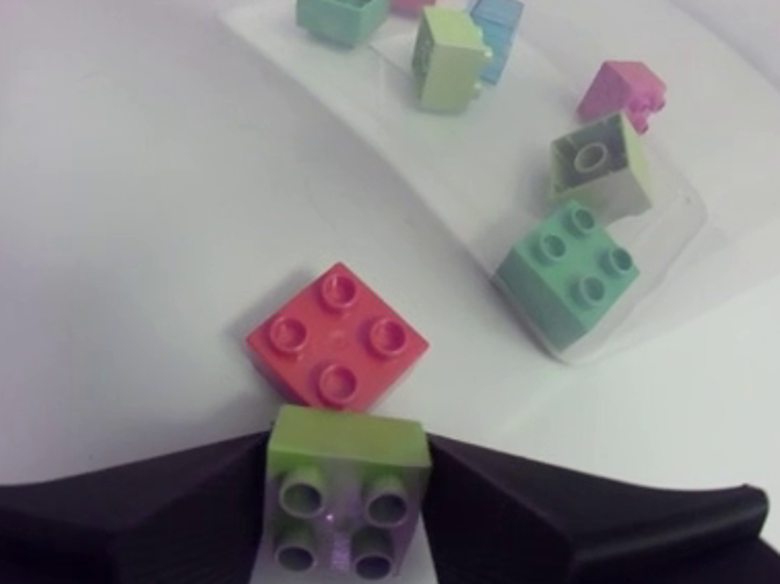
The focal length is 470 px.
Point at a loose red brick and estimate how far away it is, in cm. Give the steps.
Location: (337, 337)
Edges: (287, 302), (381, 395)
Apparent span = √((381 - 287)² + (395 - 302)²) = 132 px
Real span ≈ 3.1 cm
Distance = focal length · real span / apparent span = 470 · 3.1 / 132 = 11.0 cm
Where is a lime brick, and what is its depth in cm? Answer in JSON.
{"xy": [347, 498], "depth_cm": 11.0}
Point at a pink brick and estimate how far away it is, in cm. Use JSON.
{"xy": [620, 89], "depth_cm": 15.2}
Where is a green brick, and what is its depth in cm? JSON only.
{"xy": [572, 271], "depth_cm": 11.9}
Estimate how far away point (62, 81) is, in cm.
16.9
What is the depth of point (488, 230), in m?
0.150
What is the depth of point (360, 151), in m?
0.159
